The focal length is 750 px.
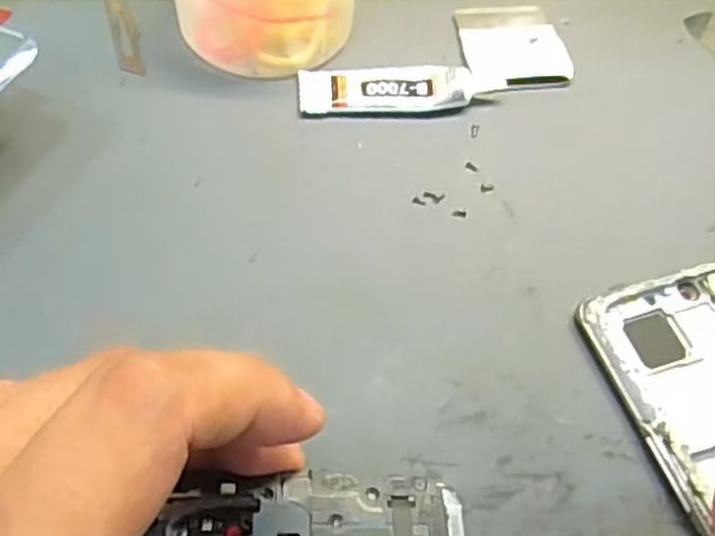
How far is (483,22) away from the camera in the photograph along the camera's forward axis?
0.28 metres

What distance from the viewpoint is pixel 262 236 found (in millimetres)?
221

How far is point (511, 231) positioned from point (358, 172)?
0.169 feet

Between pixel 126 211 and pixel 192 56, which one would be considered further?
pixel 192 56

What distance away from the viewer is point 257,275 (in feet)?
0.70

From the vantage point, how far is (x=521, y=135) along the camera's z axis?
0.820 ft

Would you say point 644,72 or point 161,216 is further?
point 644,72

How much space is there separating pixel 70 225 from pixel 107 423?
12.8 centimetres

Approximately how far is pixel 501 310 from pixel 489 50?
0.10 meters

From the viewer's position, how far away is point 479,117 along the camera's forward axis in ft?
0.83

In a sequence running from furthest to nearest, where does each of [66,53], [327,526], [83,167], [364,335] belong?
1. [66,53]
2. [83,167]
3. [364,335]
4. [327,526]

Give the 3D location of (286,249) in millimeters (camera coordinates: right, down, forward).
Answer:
(-21, -5, 219)

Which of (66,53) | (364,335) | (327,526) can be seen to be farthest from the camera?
(66,53)

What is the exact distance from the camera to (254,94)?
0.25 m

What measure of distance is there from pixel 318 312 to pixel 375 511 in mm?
65

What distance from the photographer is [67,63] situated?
0.25m

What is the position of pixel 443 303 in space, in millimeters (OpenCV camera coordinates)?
(24, 10, 212)

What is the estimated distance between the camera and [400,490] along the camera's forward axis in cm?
16.2

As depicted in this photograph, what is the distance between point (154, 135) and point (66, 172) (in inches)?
1.18

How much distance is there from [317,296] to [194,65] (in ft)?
0.34

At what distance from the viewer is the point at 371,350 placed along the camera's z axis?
0.20 metres

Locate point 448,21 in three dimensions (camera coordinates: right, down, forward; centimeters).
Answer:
(3.4, -9.3, 28.0)

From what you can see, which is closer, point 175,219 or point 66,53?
point 175,219
